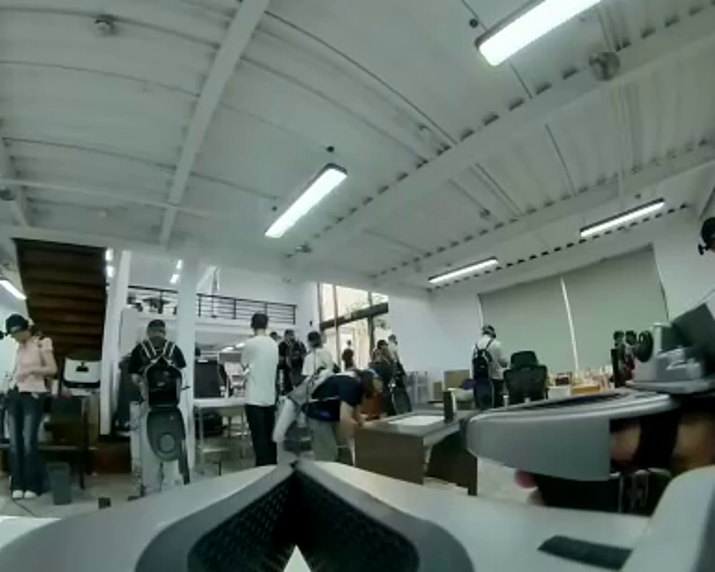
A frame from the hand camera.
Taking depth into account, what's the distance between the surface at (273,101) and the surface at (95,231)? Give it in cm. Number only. 253.0
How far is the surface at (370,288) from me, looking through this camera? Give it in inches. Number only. 209.6
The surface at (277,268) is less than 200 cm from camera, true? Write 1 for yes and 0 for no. 0
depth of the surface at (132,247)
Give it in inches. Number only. 106.1
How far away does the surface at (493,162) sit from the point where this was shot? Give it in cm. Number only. 263.9
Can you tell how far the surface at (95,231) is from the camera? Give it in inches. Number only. 92.5
